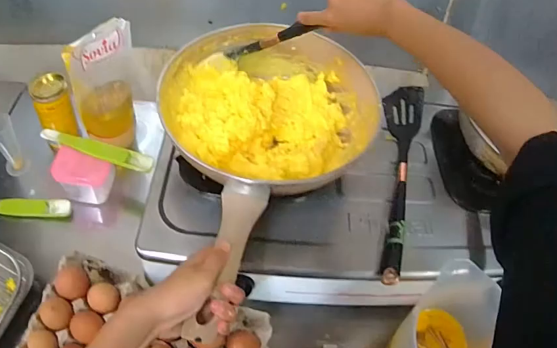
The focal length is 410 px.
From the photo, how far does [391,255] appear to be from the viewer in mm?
527

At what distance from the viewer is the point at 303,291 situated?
53.6 cm

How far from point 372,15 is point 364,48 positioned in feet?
1.895

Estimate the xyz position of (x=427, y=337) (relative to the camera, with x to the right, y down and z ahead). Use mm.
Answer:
(225, 233, 519)

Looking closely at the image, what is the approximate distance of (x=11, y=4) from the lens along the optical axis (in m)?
0.732

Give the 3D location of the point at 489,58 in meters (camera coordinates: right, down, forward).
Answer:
(0.182, -0.087, 0.295)

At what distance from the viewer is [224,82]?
591mm

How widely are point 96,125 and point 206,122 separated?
257mm

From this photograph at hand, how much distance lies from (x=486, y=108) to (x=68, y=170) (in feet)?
1.914

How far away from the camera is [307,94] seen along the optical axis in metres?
0.602

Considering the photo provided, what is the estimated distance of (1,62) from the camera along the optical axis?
2.916 feet

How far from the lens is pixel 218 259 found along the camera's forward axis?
36.3 cm

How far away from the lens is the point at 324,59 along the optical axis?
25.60 inches

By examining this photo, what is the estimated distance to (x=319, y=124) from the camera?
588 mm

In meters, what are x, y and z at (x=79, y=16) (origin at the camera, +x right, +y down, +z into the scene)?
(-0.445, -0.362, 0.791)
